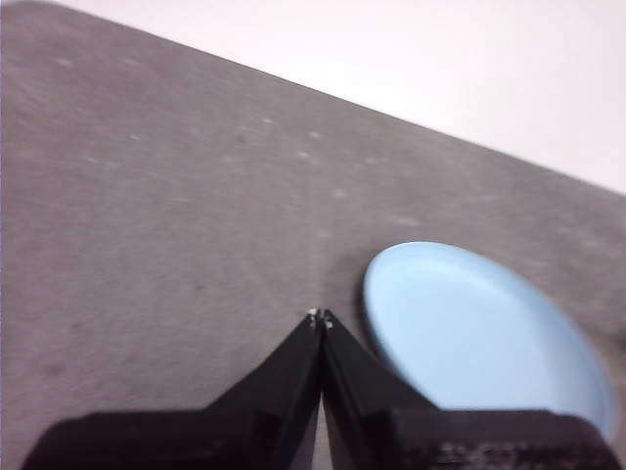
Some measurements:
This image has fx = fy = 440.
lateral and vertical TCP move to the light-blue plate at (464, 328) - 11.9 cm right and 12.9 cm down
axial distance tip to the light-blue plate - 20.4 cm
